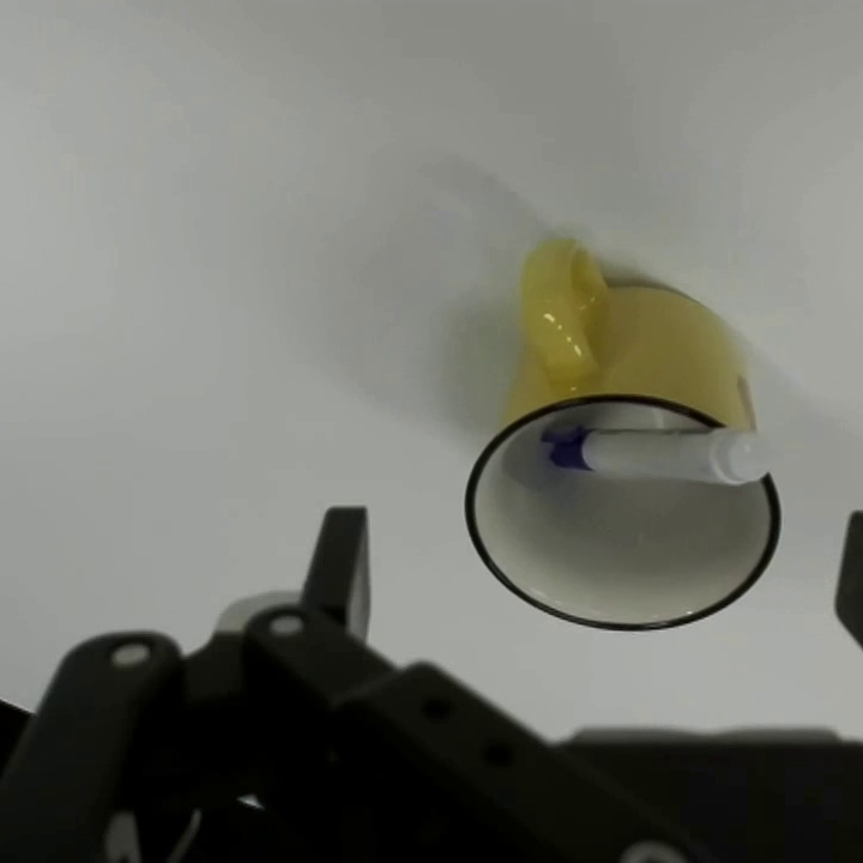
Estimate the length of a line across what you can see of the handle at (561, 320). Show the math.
Actual size ≈ 4.7 cm
Edges: (557, 388), (568, 238)
Size in the image = √((568 - 557)² + (388 - 238)²) = 150 px
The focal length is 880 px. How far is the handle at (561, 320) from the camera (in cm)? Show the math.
Distance = focal length × actual size / size in the image = 880 × 4.7 / 150 = 27.6 cm
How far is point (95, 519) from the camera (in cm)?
45.9
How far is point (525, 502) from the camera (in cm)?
31.9
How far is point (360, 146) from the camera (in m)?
0.31
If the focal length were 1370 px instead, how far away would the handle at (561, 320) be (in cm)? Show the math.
Distance = focal length × actual size / size in the image = 1370 × 4.7 / 150 = 42.9 cm
